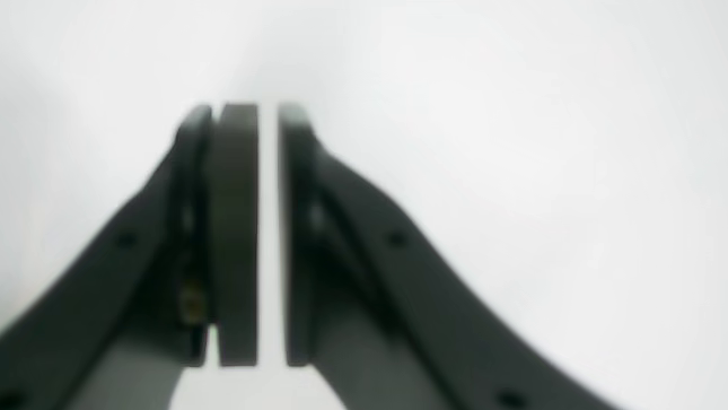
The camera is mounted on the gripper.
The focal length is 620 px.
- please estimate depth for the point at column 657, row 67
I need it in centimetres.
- 32.8 centimetres, roughly.
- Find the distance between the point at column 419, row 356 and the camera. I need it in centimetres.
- That's 6.6 centimetres.
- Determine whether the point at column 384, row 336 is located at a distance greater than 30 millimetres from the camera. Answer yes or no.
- yes
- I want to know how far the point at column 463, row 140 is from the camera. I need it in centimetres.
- It's roughly 28.7 centimetres from the lens.
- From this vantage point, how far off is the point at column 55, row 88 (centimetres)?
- The point at column 55, row 88 sits about 23.4 centimetres away.
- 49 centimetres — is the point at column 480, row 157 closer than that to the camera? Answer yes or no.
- yes
